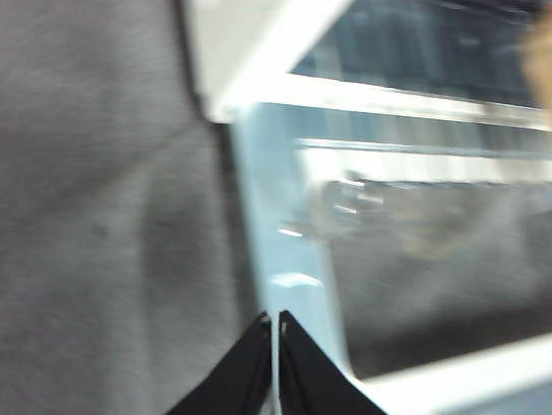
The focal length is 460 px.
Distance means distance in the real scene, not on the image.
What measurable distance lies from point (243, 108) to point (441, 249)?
15.9 centimetres

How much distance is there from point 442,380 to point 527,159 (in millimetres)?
220

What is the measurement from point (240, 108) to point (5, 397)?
0.467 ft

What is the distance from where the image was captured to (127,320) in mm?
190

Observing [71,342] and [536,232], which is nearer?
[71,342]

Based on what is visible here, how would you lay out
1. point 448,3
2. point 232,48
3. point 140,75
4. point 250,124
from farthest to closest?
1. point 448,3
2. point 140,75
3. point 250,124
4. point 232,48

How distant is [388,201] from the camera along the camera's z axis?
0.28 metres

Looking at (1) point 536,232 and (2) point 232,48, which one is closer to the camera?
(2) point 232,48

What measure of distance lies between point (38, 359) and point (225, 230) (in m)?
0.09

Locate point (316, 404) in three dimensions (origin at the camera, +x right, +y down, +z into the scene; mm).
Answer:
(7, 33, 76)

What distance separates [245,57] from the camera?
0.17 metres

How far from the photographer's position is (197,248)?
212 millimetres

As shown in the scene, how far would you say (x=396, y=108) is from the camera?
11.52 inches

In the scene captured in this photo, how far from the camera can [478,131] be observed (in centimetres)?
33.1

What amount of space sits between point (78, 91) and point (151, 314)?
0.346ft

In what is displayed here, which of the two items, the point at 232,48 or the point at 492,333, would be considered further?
the point at 492,333

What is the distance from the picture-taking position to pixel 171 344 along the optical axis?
19.5cm

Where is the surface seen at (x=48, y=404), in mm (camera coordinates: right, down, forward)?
(-84, 73, 169)

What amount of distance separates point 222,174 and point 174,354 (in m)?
0.09

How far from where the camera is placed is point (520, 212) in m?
0.33

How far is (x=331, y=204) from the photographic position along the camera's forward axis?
255mm

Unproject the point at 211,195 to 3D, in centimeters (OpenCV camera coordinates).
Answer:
(-3.2, -0.6, 22.4)

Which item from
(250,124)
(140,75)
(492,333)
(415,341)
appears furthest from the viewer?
(492,333)
